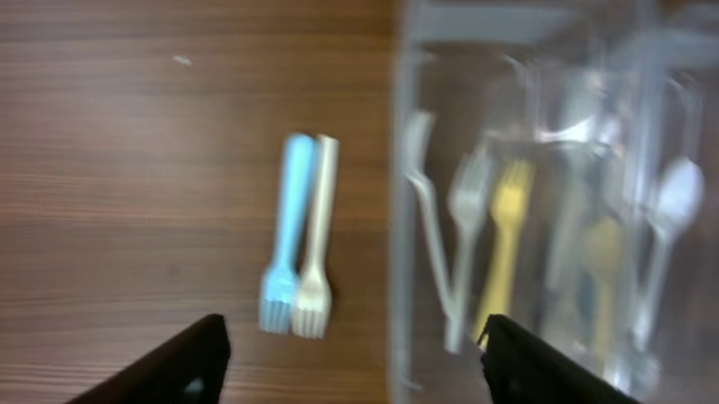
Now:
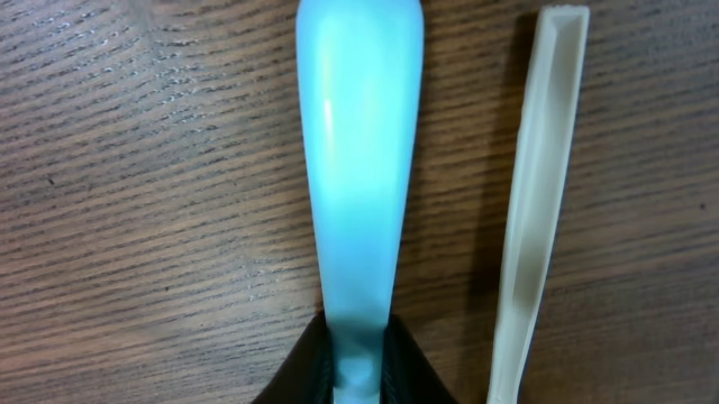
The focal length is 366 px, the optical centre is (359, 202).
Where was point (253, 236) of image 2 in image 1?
[229, 191]
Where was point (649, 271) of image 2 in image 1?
[348, 233]
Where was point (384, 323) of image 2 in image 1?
on the gripper
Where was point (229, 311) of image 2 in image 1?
[212, 216]
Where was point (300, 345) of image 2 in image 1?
on the gripper
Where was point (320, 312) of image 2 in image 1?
on the gripper
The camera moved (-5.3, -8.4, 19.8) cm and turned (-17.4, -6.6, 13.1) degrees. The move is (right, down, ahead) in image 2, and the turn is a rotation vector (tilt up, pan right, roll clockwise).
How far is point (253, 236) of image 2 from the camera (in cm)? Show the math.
In image 1: (229, 191)
Lens distortion: small
With the camera's turn undone = (229, 191) rotated by (17.4, 6.6, -13.1) degrees = (258, 105)
Shift in y = 105 - 236 = -131 px
Pixels from centre = 105 - 202 = -97 px
Depth = (focal length * move down - pixels from centre * move ahead) / shift = (366 * (-8.4) - (-97) * 19.8) / (-131) = (-3074.4 - (-1920.6)) / (-131) = -1153.8 / (-131) = 8.8 cm
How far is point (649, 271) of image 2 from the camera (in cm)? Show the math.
In image 1: (348, 233)
Lens distortion: small
With the camera's turn undone = (348, 233) rotated by (17.4, 6.6, -13.1) degrees = (385, 118)
Shift in x = 385 - 649 = -264 px
Pixels from centre = 385 - 359 = 26 px
Depth = (focal length * move right - pixels from centre * move ahead) / shift = (366 * (-5.3) - 26 * 19.8) / (-264) = (-1939.8 - 514.8) / (-264) = -2454.6 / (-264) = 9.3 cm
